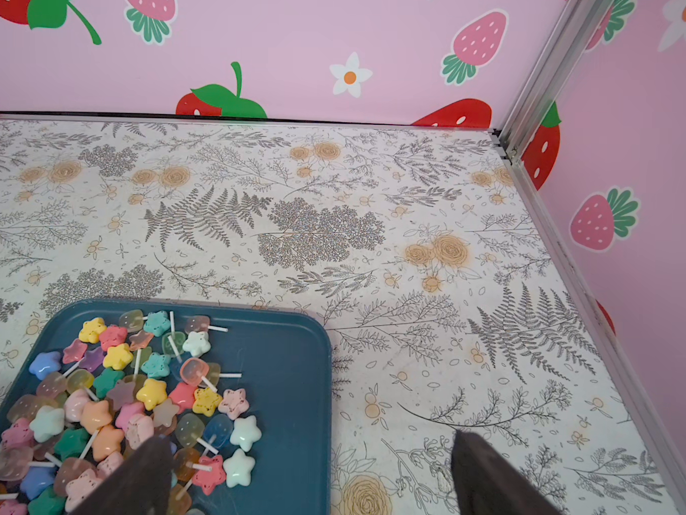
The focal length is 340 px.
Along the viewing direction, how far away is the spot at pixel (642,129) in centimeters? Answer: about 40.2 centimeters
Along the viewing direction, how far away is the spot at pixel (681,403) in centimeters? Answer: about 34.2 centimeters
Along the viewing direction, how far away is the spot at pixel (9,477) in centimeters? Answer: about 22.1 centimeters
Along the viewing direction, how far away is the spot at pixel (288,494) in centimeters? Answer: about 25.3 centimeters
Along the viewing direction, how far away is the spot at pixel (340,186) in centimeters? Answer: about 46.4 centimeters
